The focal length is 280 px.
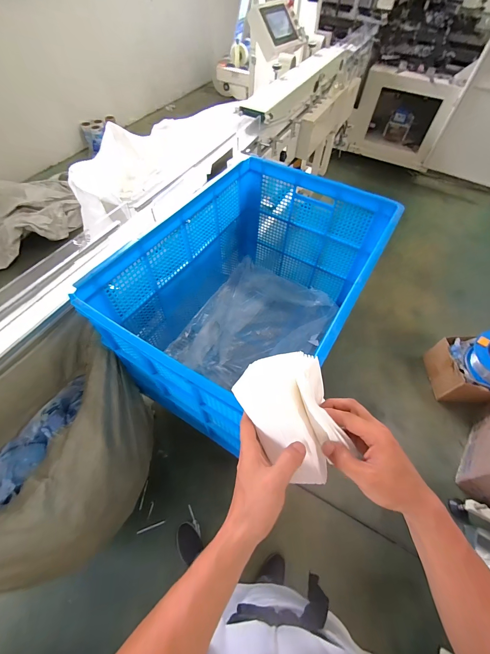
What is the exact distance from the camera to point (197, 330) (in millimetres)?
1206

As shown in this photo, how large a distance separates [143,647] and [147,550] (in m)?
1.349

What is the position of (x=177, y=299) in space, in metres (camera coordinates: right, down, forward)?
(-0.256, -0.106, 1.077)

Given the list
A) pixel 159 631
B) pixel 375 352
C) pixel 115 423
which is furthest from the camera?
pixel 375 352

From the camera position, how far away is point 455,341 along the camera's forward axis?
70.29 inches

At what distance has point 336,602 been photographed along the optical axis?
134.2 cm

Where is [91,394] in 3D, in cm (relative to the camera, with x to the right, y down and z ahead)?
(-44.7, 19.5, 82.2)

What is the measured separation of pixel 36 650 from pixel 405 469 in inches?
70.21

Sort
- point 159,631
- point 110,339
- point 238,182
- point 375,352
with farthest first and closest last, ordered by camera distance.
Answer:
1. point 375,352
2. point 238,182
3. point 110,339
4. point 159,631

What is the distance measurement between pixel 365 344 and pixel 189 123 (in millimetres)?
2169

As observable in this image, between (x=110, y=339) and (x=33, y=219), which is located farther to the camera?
(x=33, y=219)

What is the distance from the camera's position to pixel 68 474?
782 mm

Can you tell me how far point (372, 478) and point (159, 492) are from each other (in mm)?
1434

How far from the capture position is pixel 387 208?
35.82 inches

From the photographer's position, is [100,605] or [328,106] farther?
[328,106]

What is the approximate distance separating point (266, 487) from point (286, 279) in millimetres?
1191

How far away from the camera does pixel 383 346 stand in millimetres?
1845

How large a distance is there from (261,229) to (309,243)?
0.777 ft

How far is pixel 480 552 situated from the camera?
4.558 ft

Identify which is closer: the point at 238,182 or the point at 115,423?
the point at 115,423

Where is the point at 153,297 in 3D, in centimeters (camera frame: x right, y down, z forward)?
(-30.0, -9.6, 92.9)

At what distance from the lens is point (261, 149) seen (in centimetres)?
154.5

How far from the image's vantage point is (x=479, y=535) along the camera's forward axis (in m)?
1.379
